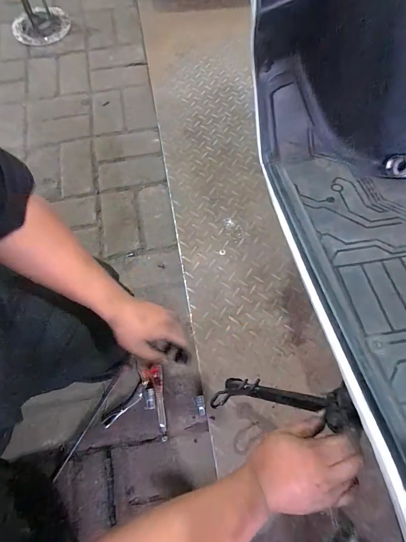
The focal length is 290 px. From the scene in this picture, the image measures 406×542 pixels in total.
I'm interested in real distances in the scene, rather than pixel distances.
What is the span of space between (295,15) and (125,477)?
0.80 meters

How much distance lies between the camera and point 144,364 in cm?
65.1

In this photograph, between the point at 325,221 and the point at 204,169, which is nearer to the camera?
the point at 325,221

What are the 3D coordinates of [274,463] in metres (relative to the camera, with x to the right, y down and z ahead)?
(0.080, 0.215, 0.328)

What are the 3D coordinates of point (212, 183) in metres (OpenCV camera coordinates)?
(0.026, -0.248, 0.834)

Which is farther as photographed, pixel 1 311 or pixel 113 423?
pixel 113 423

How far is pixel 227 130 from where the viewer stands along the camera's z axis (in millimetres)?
914

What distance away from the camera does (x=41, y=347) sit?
1.509 ft

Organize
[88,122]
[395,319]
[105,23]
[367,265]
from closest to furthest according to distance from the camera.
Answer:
[395,319], [367,265], [88,122], [105,23]

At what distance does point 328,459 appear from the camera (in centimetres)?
31.4

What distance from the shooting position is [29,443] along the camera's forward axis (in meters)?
0.60

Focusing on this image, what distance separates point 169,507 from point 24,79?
1.29m

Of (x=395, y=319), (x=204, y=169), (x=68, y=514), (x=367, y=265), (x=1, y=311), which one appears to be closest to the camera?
(x=395, y=319)

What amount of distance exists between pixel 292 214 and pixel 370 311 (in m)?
0.15

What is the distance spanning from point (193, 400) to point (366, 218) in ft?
1.61

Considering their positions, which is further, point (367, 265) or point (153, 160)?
point (153, 160)

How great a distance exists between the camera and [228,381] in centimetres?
55.8

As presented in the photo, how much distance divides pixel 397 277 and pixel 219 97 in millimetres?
869

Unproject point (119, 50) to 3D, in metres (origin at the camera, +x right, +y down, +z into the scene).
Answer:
(-0.299, -0.790, 1.051)

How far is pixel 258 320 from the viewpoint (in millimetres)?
702

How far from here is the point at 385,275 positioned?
33.4 centimetres

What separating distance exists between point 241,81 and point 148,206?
0.55 meters

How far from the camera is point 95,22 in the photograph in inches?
42.79
